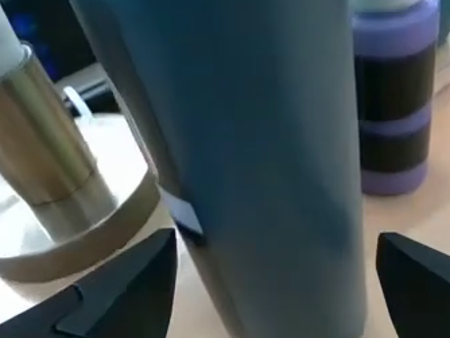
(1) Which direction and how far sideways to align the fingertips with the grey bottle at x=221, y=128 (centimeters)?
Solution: Approximately 1.3 centimeters to the left.
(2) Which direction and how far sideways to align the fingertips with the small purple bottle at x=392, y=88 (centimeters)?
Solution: Approximately 4.2 centimeters to the right.
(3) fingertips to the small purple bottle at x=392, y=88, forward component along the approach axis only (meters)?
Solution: Something like 0.051 meters.
